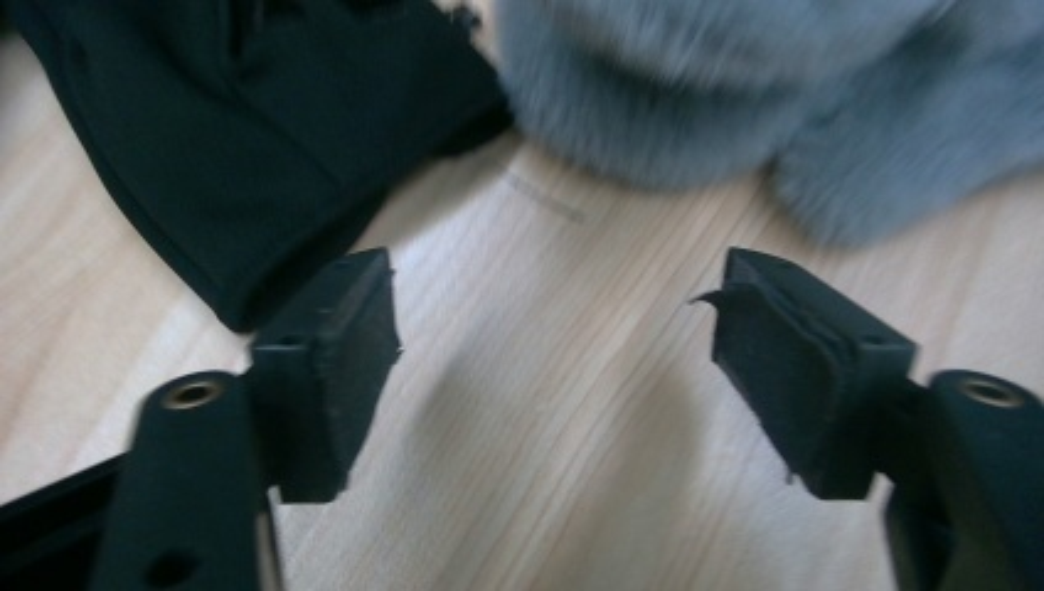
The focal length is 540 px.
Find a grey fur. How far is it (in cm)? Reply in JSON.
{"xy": [934, 129], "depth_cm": 11.8}
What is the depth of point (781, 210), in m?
0.13
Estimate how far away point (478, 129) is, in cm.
13.8
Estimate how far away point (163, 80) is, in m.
0.13
